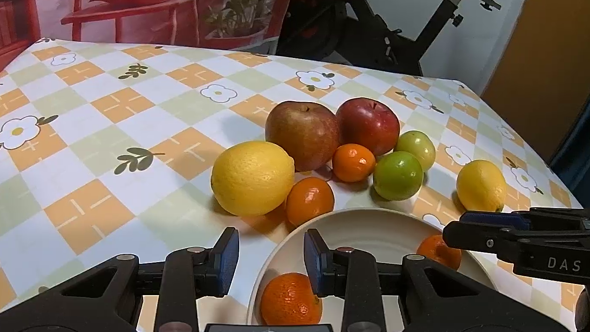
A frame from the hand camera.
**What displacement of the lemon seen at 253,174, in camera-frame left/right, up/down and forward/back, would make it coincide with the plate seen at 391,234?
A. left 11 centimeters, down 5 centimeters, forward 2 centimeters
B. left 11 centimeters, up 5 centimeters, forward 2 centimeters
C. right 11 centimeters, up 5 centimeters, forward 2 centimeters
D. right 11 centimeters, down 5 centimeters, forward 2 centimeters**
D

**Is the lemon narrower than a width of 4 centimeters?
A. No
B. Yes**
A

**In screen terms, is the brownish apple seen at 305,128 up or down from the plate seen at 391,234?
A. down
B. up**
B

